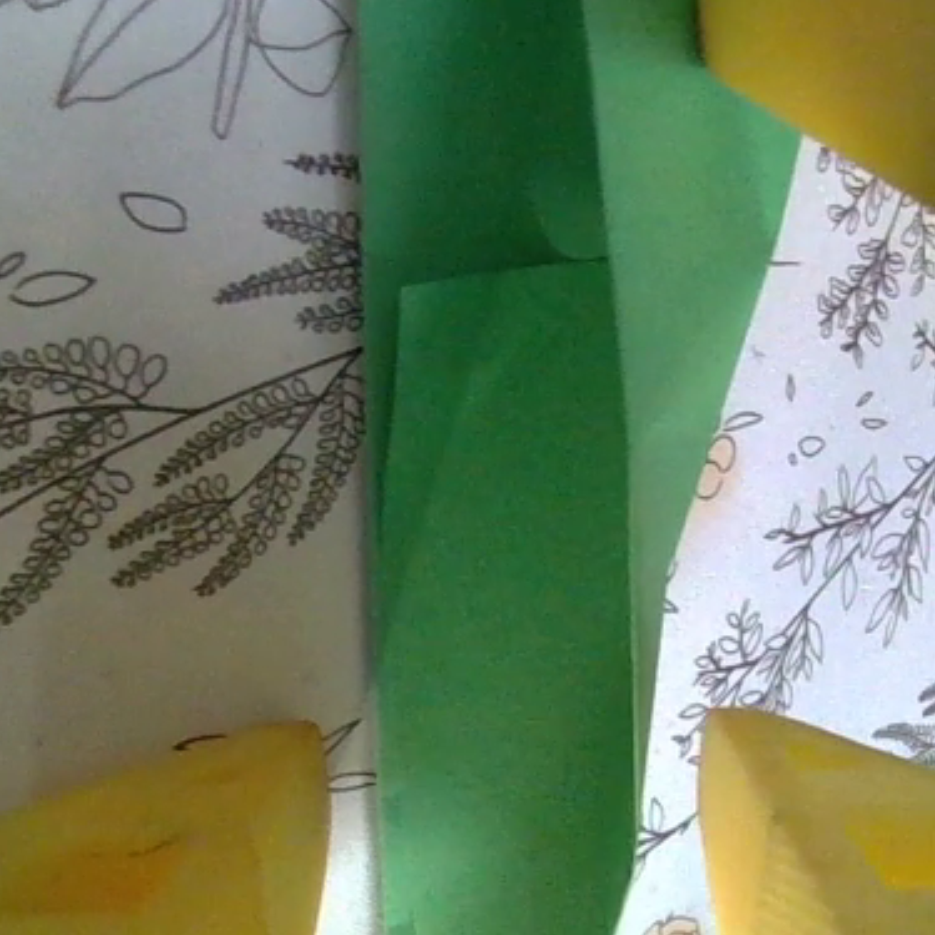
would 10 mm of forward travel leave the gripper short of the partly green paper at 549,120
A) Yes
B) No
A
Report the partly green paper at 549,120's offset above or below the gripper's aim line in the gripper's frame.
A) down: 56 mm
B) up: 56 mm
B
